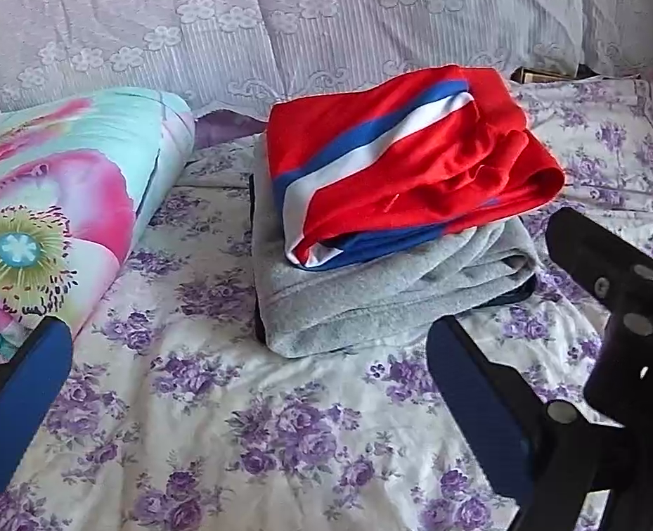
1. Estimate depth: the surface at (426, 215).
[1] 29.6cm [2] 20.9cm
[1] 29.6cm
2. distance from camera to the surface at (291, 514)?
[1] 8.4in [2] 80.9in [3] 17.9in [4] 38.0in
[1] 8.4in
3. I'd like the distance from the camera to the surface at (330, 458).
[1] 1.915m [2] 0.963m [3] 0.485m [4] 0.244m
[4] 0.244m
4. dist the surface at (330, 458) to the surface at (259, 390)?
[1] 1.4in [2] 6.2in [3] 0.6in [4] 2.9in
[4] 2.9in
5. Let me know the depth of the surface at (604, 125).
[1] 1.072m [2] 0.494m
[2] 0.494m
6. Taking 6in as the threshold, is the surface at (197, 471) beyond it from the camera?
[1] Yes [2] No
[1] Yes
